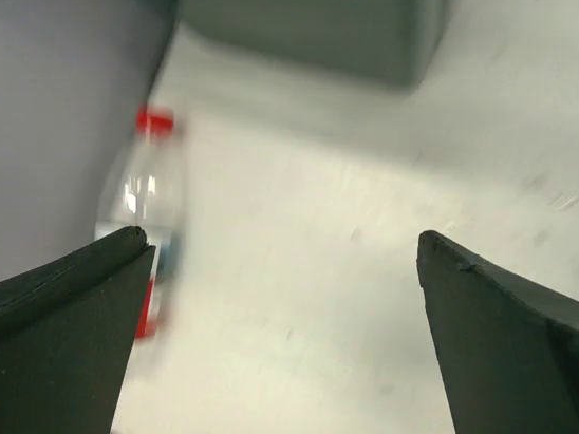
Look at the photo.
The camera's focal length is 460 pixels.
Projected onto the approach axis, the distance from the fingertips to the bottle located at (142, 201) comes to 0.184m.
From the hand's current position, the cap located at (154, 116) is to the left.
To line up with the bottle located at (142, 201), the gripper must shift left.
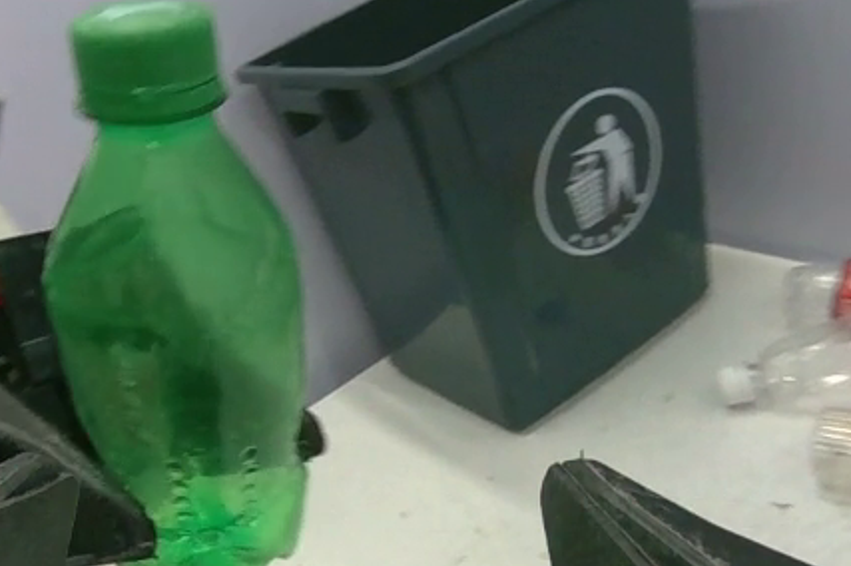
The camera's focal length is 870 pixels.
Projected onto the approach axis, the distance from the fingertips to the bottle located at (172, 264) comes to 0.053m.
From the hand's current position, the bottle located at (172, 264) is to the left.
